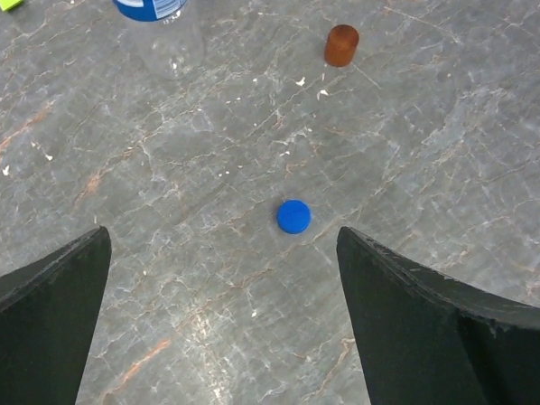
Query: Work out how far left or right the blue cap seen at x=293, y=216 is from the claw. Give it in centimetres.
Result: right: 6.1
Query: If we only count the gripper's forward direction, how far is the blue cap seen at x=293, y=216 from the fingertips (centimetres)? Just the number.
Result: 12.1
